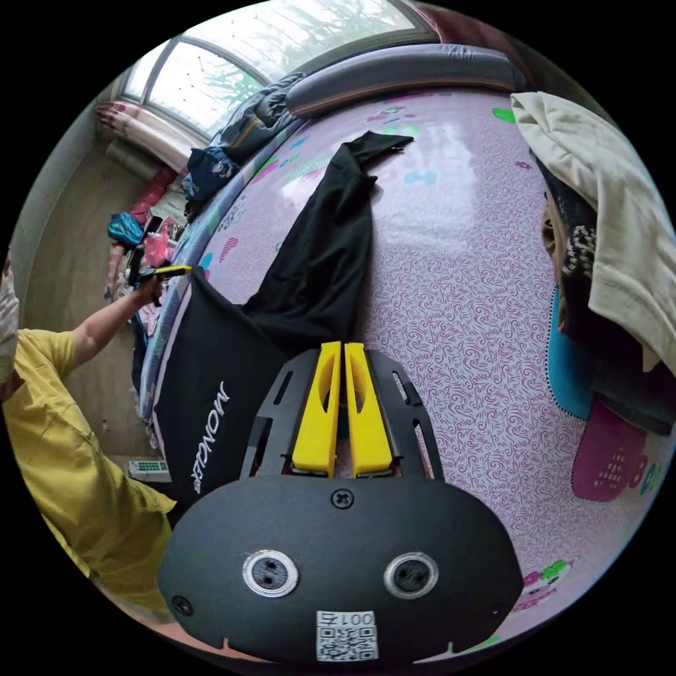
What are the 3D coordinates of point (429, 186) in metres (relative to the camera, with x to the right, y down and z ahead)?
(0.135, -0.243, 0.225)

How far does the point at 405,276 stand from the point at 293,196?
14.94 inches

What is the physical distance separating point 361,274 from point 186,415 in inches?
19.88

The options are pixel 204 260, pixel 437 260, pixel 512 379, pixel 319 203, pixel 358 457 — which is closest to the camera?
pixel 358 457

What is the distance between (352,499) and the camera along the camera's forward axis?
45 millimetres

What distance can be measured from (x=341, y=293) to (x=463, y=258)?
155 millimetres

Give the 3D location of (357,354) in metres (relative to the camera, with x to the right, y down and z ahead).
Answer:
(0.009, 0.004, 0.107)

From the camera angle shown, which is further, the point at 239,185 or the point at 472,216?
the point at 239,185

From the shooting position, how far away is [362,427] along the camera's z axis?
7.1 cm

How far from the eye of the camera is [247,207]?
1.741 feet

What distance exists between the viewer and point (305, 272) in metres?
0.272

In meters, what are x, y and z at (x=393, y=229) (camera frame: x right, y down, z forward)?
(0.074, -0.163, 0.243)

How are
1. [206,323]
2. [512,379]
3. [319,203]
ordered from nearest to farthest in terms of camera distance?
[512,379] < [319,203] < [206,323]

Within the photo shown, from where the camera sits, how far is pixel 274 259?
33.2cm

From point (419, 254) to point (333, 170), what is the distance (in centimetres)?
26.3

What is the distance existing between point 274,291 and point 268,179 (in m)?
0.564

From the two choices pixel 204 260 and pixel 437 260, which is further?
pixel 204 260

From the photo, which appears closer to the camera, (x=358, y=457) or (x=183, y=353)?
(x=358, y=457)

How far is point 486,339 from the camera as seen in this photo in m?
0.164

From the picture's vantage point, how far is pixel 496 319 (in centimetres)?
16.2

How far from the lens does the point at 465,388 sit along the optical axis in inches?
6.54

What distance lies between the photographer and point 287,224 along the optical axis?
0.369 m

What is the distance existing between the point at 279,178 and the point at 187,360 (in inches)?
24.00
